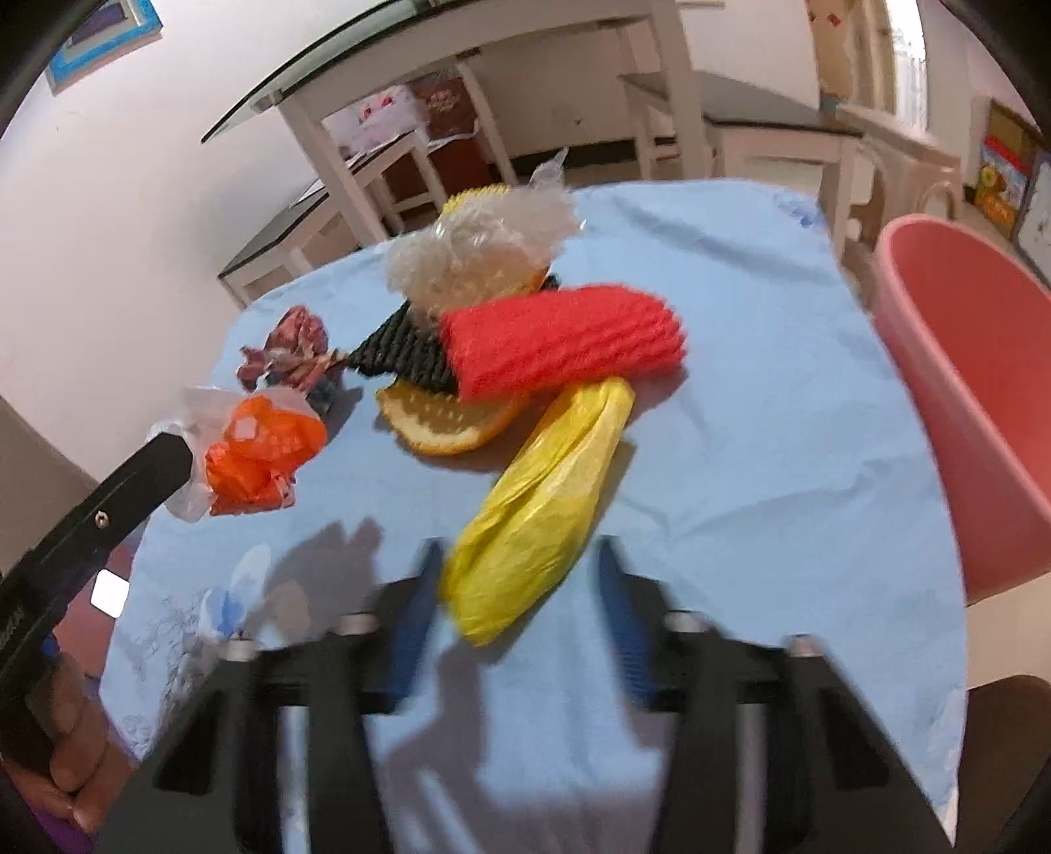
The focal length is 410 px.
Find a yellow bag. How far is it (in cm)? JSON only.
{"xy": [546, 513], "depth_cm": 12.2}
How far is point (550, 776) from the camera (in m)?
0.10
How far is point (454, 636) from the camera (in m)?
0.13
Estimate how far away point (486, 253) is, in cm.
15.9
